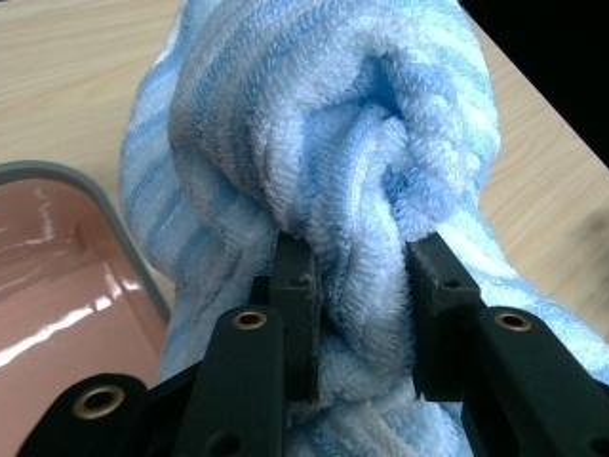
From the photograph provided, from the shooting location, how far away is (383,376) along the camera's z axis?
0.085m

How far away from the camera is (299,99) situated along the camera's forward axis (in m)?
0.086

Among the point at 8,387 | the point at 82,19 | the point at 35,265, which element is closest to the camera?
the point at 8,387

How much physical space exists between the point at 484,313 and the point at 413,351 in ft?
0.060

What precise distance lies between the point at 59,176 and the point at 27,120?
140 millimetres

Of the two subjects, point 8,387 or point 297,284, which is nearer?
point 297,284

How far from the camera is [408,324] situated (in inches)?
3.28

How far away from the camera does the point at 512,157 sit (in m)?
0.453

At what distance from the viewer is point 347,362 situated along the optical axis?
86 mm

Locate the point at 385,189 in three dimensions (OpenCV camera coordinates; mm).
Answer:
(17, -8, 87)

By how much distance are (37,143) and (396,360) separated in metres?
0.327

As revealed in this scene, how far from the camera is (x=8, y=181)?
211 mm

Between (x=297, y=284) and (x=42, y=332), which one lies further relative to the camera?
(x=42, y=332)

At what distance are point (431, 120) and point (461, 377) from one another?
0.051 m

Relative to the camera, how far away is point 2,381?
0.809 ft

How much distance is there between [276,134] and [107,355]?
24.0 cm

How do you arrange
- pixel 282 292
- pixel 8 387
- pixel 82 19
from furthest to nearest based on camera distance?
pixel 82 19
pixel 8 387
pixel 282 292

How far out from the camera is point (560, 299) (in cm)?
38.3

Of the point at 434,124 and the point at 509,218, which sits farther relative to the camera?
the point at 509,218

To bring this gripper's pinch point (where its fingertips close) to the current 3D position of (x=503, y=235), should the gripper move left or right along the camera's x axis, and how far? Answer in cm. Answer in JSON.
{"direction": "right", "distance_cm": 18.2}

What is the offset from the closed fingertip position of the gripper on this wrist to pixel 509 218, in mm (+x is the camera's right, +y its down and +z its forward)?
(194, -18, 298)

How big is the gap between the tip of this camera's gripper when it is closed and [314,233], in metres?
0.030

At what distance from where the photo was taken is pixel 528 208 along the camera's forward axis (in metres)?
0.425

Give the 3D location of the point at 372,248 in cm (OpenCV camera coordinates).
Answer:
(1.4, 0.4, 8.2)

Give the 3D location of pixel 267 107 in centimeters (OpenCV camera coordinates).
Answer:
(-0.8, -2.5, 8.6)

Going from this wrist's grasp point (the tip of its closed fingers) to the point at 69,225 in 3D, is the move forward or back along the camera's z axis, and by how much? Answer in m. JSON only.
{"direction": "forward", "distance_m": 0.144}
